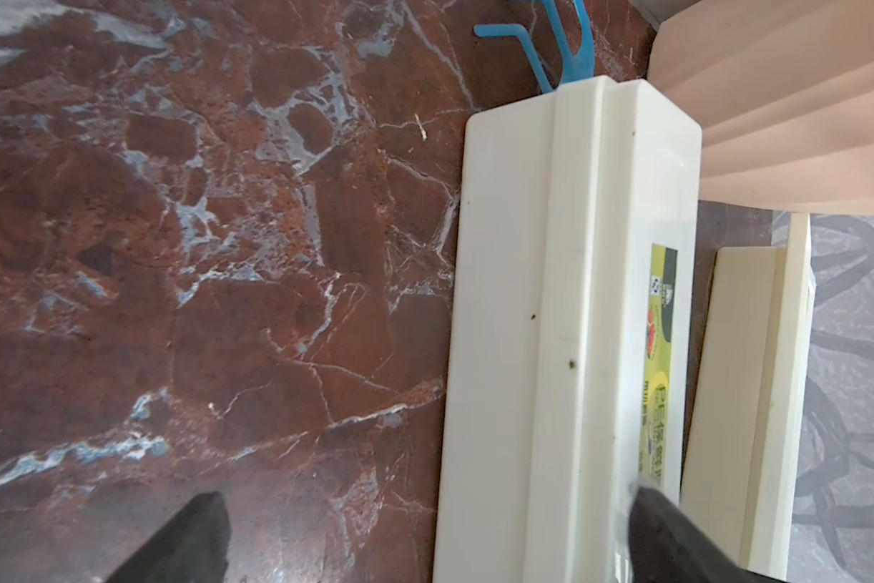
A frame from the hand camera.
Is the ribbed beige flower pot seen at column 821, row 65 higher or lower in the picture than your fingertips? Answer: higher
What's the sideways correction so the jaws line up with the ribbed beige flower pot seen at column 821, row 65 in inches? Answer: right 9.7
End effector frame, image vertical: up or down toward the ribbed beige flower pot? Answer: up
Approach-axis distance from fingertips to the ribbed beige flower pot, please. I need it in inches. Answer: 9.8
